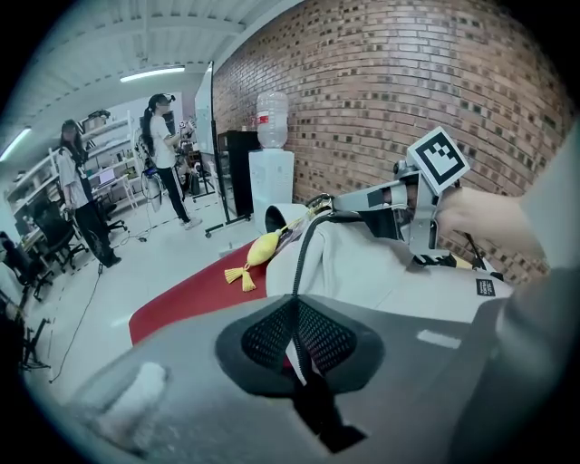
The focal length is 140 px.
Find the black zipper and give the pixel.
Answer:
(304,242)

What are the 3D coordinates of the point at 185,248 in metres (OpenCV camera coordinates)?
(-1.145, 0.218, 1.251)

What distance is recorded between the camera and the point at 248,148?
135.6 centimetres

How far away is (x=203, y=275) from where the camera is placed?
0.204 metres

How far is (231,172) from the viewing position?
1.396 metres

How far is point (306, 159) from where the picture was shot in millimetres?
1145

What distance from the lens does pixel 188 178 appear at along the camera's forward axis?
8.021 feet

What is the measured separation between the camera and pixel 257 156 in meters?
1.004

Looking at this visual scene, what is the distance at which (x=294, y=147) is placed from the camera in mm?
1177

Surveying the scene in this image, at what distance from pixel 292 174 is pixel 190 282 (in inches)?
44.86

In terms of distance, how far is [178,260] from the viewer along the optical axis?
1113 millimetres

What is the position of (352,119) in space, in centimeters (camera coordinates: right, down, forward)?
(41.8, -74.5, 73.3)

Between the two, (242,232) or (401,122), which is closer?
(401,122)

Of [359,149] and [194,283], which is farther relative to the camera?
[359,149]

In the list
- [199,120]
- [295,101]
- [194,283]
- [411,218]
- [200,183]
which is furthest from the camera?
[200,183]

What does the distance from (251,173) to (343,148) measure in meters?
0.807

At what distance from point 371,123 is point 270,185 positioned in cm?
84.7

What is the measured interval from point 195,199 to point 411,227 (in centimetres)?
283.5
